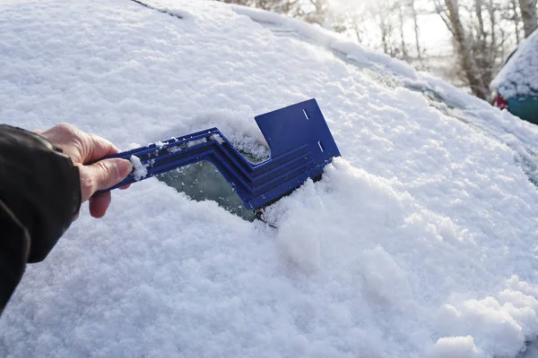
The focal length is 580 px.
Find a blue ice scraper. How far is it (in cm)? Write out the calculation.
Position in the image: (247, 178)
Edge pixels: (108, 157), (336, 146)
Size in pixels = √((336 - 108)² + (157 - 146)²) = 228 px
Actual size ≈ 23.0 cm
Distance from the camera = focal length × actual size / size in pixels = 580 × 23.0 / 228 = 58.5 cm
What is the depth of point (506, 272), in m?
0.57
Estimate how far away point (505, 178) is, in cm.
71.6
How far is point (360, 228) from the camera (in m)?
0.56
